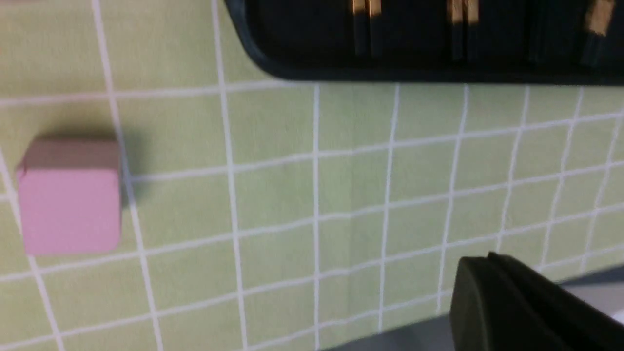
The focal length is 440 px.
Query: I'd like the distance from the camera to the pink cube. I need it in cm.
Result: About 18.4 centimetres
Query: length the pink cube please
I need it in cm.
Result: About 5.3 centimetres
